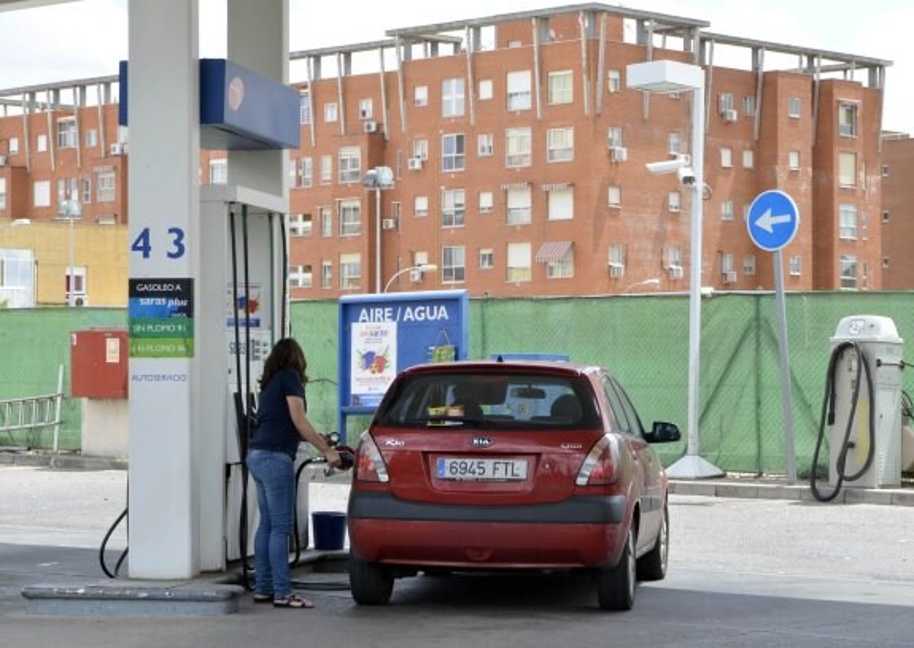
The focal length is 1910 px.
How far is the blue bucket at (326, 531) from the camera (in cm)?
1430.5
